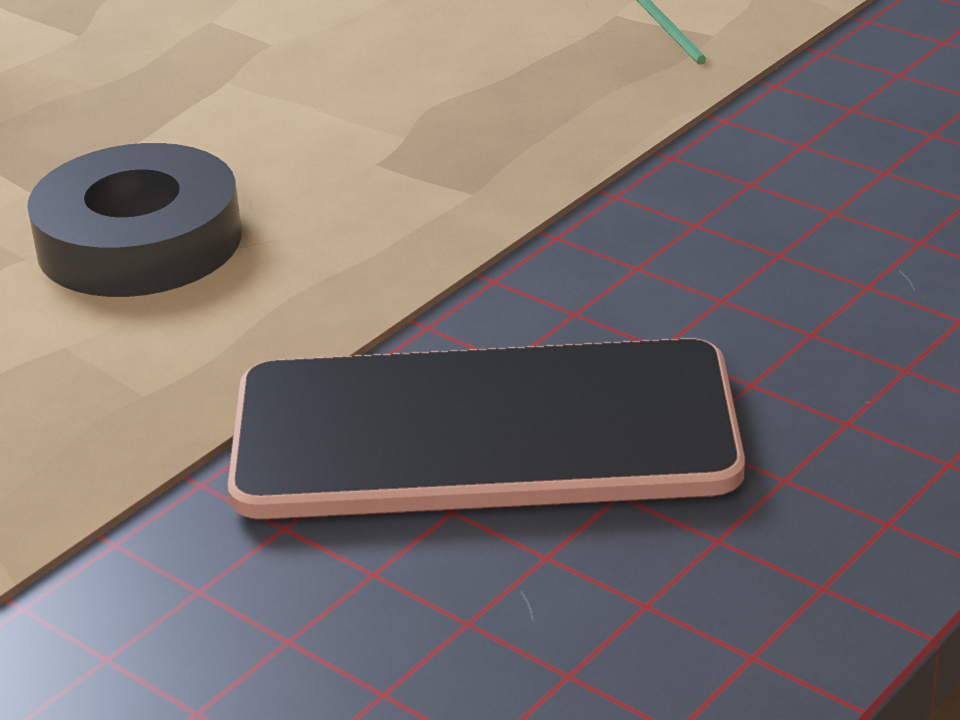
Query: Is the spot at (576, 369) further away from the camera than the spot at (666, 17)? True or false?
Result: false
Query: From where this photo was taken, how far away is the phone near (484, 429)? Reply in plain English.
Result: The depth is 0.615 metres.
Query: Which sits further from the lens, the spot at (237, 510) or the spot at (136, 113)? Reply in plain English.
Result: It would be the spot at (136, 113).
